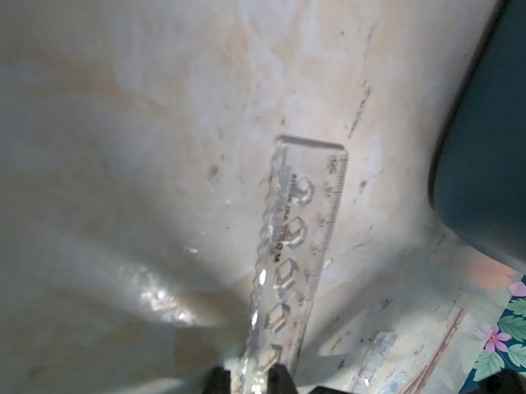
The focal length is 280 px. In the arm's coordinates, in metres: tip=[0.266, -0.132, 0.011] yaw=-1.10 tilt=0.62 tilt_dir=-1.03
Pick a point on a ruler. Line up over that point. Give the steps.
Ruler: at (309, 164)
Where the gripper would land: (249, 372)
Gap right in the image ~ 0.022 m
Gap up in the image ~ 0.065 m
Image right, in the arm's axes = (cos(yaw), sin(yaw)) = (cos(-1.10), sin(-1.10)) = (0.454, -0.891)
Image up, in the arm's axes = (-sin(yaw), cos(yaw)) = (0.891, 0.454)
Move = gap right * image right + gap up * image up = 0.022 * (0.454, -0.891) + 0.065 * (0.891, 0.454) = (0.068, 0.010) m
Target = tip + move = (0.266, -0.132) + (0.068, 0.010) = (0.334, -0.122) m
Length of the move = sqrt(0.068**2 + 0.010**2) = 0.069 m
Already lined up (within 0.02 m)? 0.069 >= 0.02, so no
